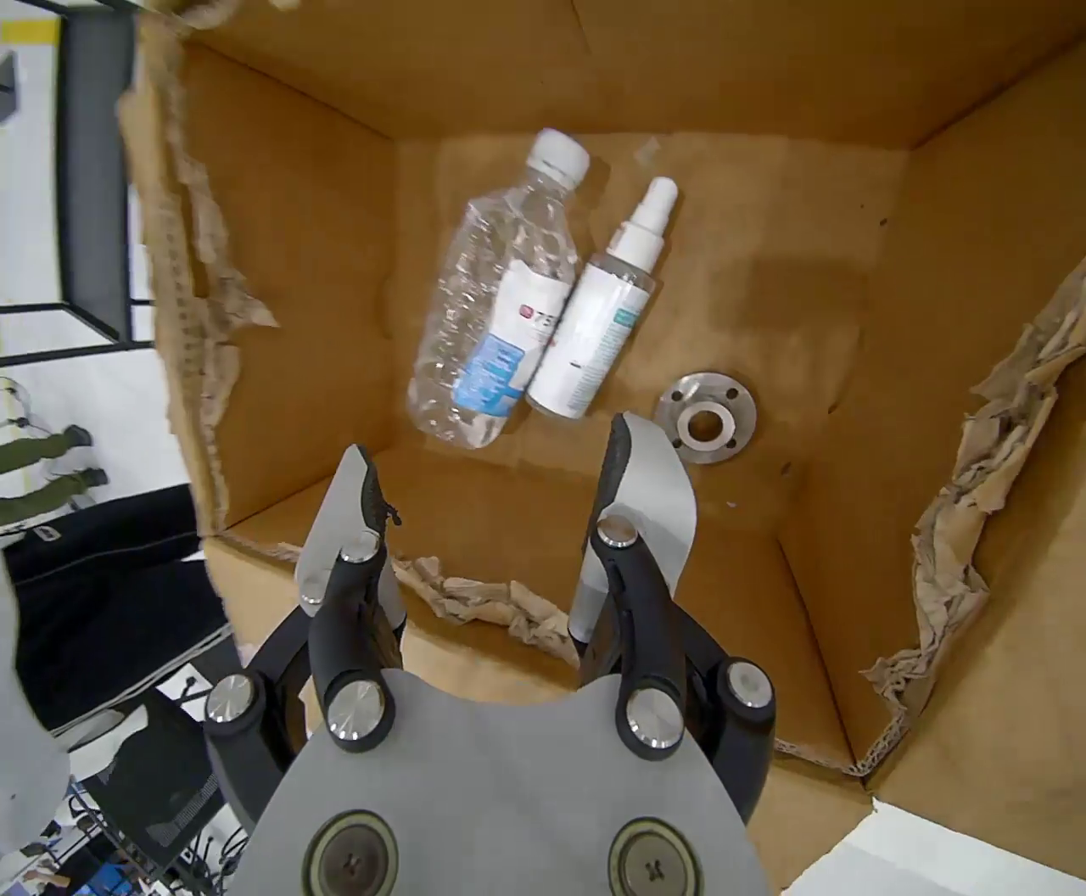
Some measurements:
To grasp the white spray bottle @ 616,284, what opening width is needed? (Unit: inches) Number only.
1.5
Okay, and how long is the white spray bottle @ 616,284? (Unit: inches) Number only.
5.6
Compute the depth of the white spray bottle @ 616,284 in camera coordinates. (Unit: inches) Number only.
8.6
